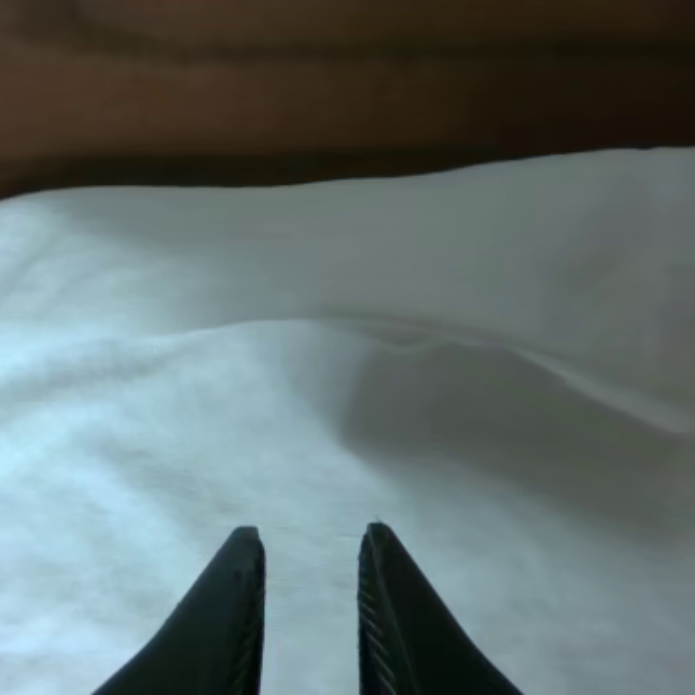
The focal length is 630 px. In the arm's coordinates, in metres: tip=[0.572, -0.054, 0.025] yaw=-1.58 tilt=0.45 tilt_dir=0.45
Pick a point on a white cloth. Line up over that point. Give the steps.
White cloth: pixel (184, 331)
Spot straight below the gripper: (345, 514)
Gap right in the image ≈ -0.034 m
Gap up in the image ≈ 0.037 m
Image right, in the arm's axes = (cos(yaw), sin(yaw)) = (cos(-1.58), sin(-1.58)) = (-0.009, -1.000)
Image up, in the arm's axes = (-sin(yaw), cos(yaw)) = (1.000, -0.009)
Move = gap right × image right + gap up × image up = -0.034 × (-0.009, -1.000) + 0.037 × (1.000, -0.009) = (0.037, 0.034) m
Target = tip + move = (0.572, -0.054) + (0.037, 0.034) = (0.609, -0.020) m
Distance to move = √(0.037² + 0.034²) = 0.050 m
Lined up to begin with (within 0.02 m)? 0.050 ≥ 0.02, so no
